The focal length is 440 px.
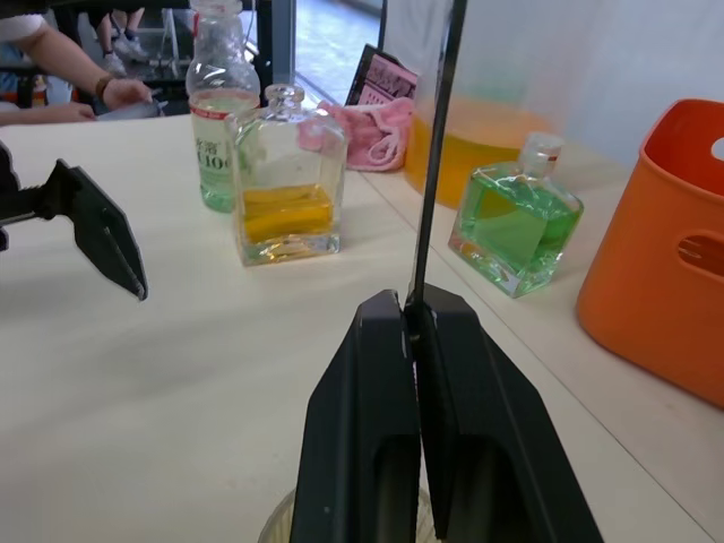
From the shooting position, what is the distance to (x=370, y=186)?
52.9 centimetres

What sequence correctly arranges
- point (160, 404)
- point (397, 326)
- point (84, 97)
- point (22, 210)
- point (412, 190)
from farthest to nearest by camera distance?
1. point (84, 97)
2. point (412, 190)
3. point (160, 404)
4. point (22, 210)
5. point (397, 326)

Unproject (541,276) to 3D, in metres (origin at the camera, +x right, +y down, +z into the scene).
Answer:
(0.166, 0.008, 0.406)

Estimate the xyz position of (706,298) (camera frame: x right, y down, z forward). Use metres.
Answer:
(0.227, 0.020, 0.287)

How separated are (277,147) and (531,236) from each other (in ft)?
0.728

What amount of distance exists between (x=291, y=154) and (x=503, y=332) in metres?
0.221

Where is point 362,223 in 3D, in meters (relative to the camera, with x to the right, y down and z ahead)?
(0.003, -0.046, 0.462)

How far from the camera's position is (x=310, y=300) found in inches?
14.22

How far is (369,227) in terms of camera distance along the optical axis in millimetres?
458

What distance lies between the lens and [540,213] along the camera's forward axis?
365 millimetres

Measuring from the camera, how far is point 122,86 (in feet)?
3.117

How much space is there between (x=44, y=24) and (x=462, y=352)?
4.322ft

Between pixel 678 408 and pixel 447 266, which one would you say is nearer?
pixel 678 408

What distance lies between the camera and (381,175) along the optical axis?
55.0 cm

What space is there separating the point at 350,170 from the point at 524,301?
0.886 ft

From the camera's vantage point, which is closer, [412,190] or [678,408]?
[678,408]

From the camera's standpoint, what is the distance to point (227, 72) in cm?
38.1

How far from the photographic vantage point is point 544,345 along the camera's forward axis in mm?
348

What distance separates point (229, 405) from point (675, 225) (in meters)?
0.305

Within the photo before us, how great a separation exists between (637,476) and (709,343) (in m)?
0.109

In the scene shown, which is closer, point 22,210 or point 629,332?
point 22,210

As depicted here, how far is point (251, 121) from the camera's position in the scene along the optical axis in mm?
343

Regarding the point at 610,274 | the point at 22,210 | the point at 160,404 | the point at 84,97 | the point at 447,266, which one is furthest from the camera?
the point at 84,97
